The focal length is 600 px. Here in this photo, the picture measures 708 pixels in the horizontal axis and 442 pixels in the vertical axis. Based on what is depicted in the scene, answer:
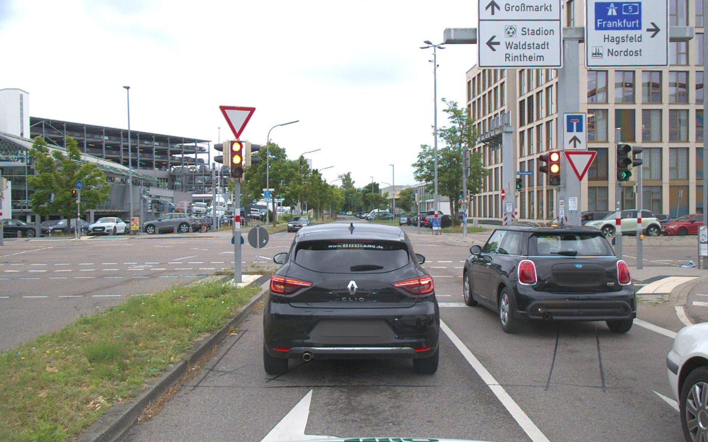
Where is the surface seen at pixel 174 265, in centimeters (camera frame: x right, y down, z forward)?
(-594, 146, 1907)

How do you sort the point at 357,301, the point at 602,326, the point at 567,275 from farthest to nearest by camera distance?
the point at 602,326, the point at 567,275, the point at 357,301

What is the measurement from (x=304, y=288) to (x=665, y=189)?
59.9 m

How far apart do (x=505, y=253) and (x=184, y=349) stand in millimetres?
4691

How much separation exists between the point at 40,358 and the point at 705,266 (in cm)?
1839

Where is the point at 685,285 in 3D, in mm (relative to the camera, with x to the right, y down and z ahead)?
(7234, 1448, 13227)

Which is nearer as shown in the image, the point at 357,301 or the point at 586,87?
the point at 357,301

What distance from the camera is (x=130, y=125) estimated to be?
140ft

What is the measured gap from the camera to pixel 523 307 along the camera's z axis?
7.70m

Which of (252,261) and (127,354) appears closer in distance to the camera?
(127,354)

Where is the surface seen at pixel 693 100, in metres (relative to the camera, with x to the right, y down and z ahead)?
(32.21, -10.76, 57.46)

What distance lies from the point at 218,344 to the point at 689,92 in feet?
203

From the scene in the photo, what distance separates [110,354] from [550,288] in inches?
206

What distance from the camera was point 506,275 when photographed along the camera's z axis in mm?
7840

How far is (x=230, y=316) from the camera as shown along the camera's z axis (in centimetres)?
837

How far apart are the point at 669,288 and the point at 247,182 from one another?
47.0 meters

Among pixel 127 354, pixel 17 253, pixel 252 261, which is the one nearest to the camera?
pixel 127 354

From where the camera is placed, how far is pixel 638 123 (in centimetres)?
5699

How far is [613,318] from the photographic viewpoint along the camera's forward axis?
7553 millimetres

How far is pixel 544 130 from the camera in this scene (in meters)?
64.7

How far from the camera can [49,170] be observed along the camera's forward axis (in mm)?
40717

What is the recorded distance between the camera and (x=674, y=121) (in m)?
60.3

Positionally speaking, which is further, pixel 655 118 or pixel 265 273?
pixel 655 118
